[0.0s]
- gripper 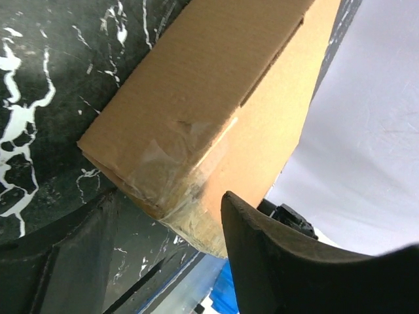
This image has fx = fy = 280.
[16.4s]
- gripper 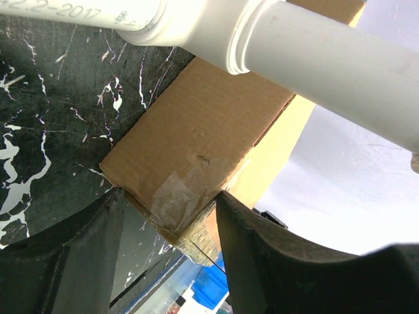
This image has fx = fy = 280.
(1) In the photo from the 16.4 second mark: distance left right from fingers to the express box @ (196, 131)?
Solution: 14 mm to the right.
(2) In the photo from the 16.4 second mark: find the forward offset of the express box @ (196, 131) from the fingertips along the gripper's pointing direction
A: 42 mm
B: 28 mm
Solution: B: 28 mm
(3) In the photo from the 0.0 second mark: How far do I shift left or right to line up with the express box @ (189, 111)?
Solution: 10 mm to the right.
